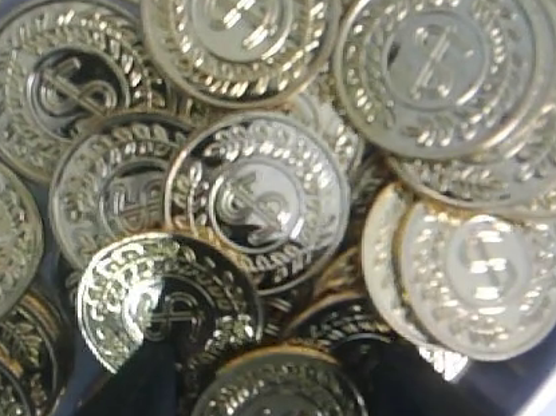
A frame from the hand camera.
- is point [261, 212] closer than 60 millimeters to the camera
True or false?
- false
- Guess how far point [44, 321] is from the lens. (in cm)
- around 11.9 centimeters
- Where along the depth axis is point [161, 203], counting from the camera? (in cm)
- around 11.6 centimeters
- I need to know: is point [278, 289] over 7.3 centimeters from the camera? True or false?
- true
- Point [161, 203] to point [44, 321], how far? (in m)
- around 0.031 meters
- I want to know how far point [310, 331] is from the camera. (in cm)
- around 11.7 centimeters
